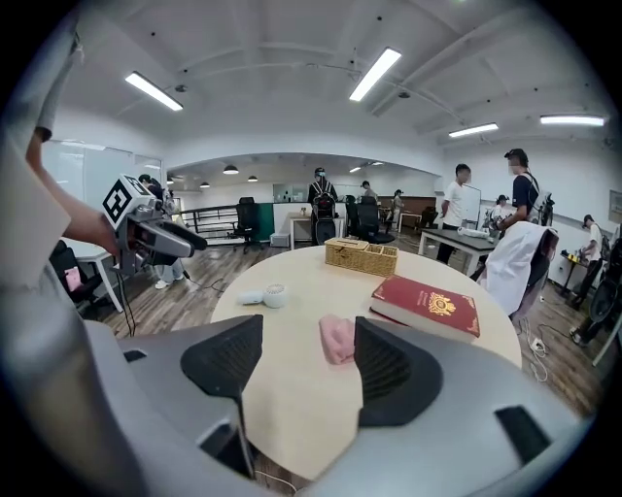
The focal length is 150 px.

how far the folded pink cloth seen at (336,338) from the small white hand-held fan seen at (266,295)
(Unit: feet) 0.7ft.
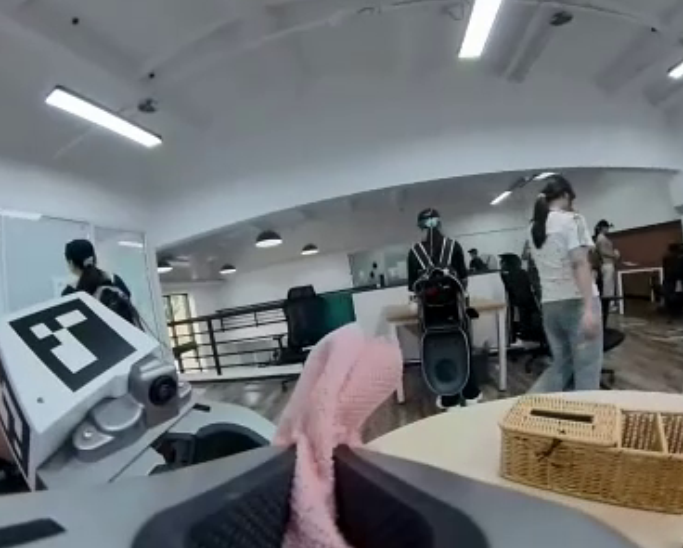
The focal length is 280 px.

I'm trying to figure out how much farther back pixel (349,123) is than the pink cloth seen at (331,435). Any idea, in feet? 10.9ft.
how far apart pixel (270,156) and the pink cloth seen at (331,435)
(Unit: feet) 13.0ft.
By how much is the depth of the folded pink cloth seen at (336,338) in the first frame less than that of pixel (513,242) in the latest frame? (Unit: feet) 14.1ft.
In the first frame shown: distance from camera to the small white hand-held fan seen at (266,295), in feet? 1.3ft.
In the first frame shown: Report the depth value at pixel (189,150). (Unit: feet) 8.7ft.
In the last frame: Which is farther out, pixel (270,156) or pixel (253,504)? Pixel (270,156).
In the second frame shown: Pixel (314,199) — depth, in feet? 11.8ft.
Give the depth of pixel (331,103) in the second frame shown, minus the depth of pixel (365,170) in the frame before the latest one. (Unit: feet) -5.3ft.
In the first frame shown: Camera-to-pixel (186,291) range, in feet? 5.2ft.
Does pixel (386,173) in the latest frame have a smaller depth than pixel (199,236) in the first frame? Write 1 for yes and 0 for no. 0
